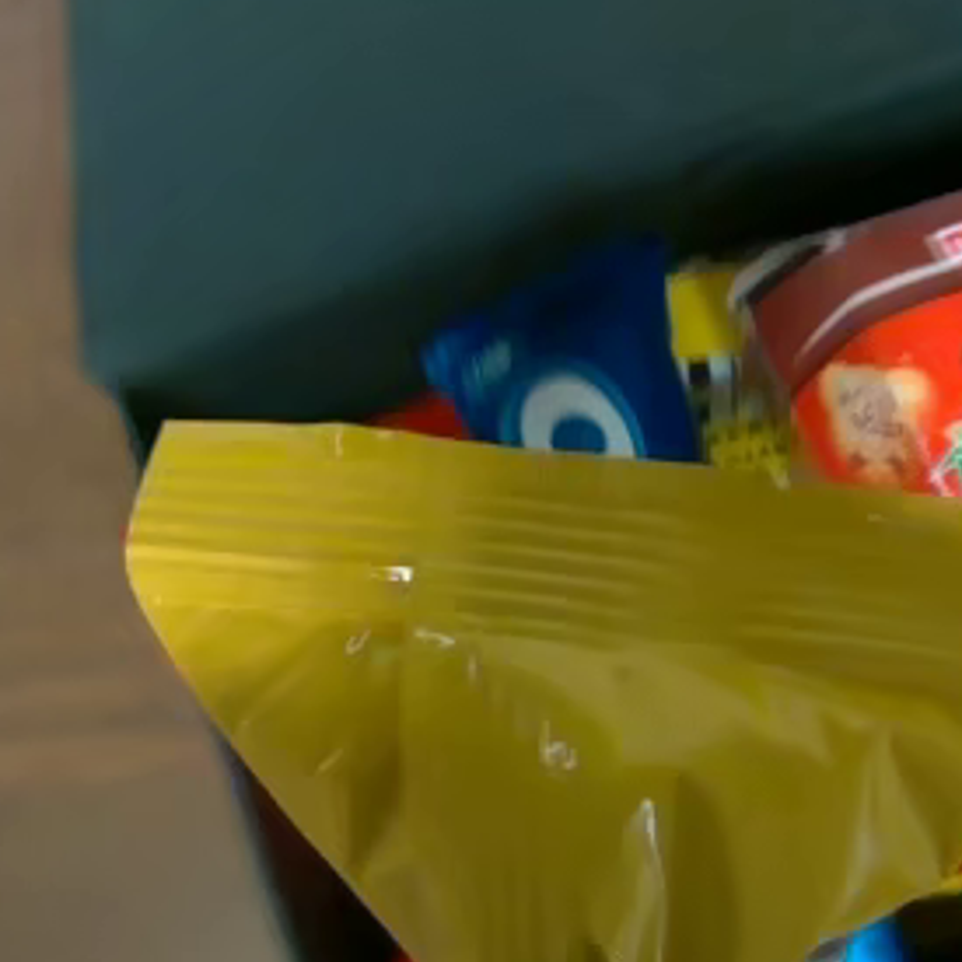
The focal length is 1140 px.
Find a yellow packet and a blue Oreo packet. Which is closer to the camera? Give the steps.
Yellow packet: at (631, 753), depth ≈ 7.8 cm
Blue Oreo packet: at (554, 376), depth ≈ 22.9 cm
Compare the depths: 7.8 < 22.9
Closer to the camera: yellow packet
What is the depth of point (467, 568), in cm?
8.3
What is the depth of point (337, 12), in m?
0.25
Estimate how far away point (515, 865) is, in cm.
7.6
